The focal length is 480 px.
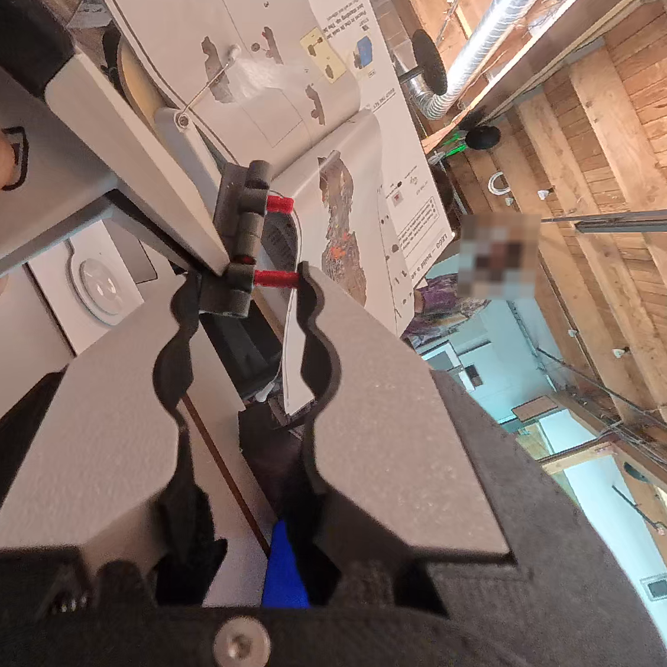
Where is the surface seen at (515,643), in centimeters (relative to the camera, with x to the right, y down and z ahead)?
(1.9, 3.4, 5.9)

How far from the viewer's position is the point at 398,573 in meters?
0.068

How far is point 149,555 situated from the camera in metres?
0.071

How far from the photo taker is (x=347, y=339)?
10.4 cm

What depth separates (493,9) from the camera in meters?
3.729

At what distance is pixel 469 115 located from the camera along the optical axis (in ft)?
16.315

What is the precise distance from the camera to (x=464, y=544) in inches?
2.70

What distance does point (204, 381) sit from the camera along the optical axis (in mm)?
617

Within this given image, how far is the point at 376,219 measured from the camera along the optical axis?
0.535 meters

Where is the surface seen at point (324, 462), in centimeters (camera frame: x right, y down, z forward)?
(-0.2, 2.0, 7.6)

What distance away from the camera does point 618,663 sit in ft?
0.197
